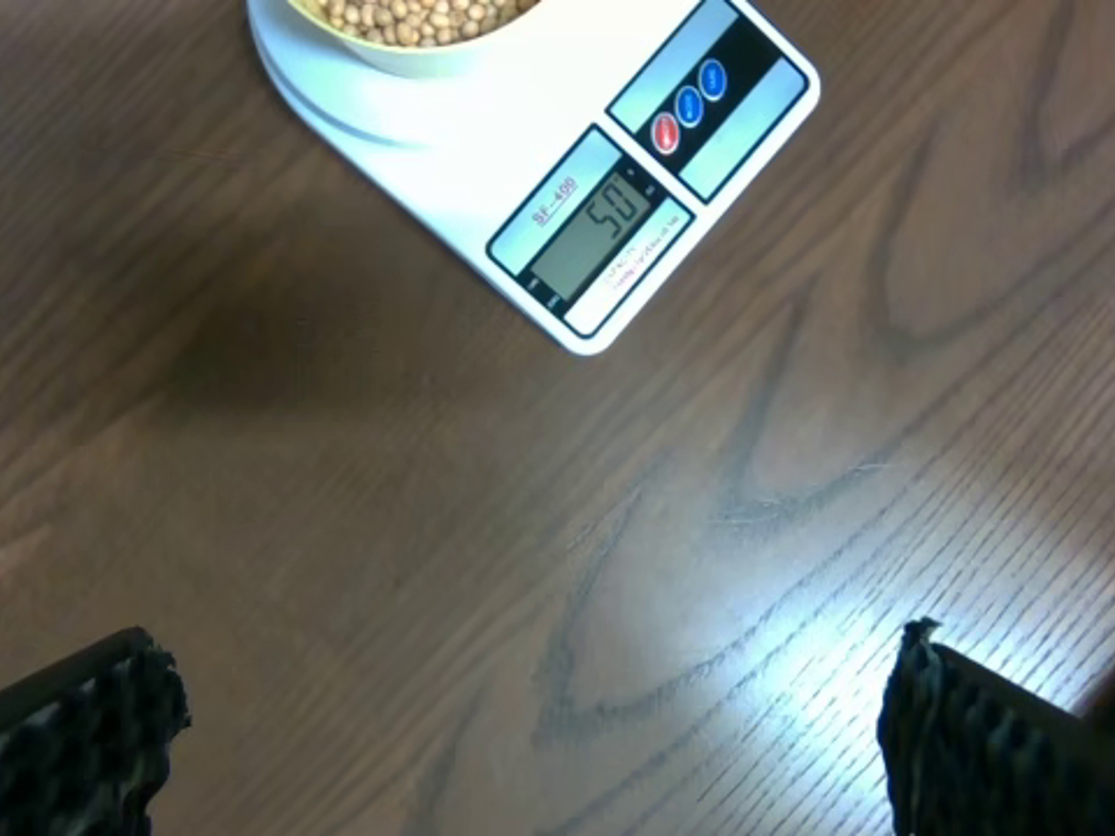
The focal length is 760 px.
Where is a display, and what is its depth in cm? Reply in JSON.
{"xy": [614, 210], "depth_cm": 29.9}
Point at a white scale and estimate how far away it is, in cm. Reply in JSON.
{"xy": [572, 154], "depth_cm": 29.6}
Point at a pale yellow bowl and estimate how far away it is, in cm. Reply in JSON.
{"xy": [419, 61], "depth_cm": 25.0}
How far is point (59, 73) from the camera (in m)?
0.320
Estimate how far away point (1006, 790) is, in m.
0.076
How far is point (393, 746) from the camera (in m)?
0.307
